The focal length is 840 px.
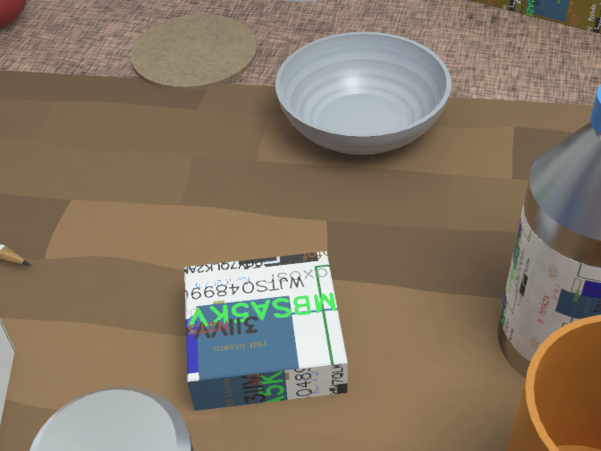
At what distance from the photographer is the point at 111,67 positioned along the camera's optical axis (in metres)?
0.649

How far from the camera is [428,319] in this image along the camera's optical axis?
18.29 inches

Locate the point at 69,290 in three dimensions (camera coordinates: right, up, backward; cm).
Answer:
(-13.6, -3.8, -49.0)

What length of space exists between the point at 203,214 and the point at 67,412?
0.263 metres

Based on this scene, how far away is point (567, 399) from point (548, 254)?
0.065 meters

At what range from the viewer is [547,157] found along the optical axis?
1.226 ft

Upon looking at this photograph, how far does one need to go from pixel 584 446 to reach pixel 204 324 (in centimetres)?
19.5

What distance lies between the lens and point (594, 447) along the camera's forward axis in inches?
15.83

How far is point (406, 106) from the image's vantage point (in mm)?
587

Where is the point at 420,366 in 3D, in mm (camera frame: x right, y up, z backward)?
(63, -74, -443)

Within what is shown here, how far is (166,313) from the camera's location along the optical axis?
1.558ft

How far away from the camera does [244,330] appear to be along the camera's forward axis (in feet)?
1.408

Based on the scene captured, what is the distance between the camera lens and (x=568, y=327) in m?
0.333
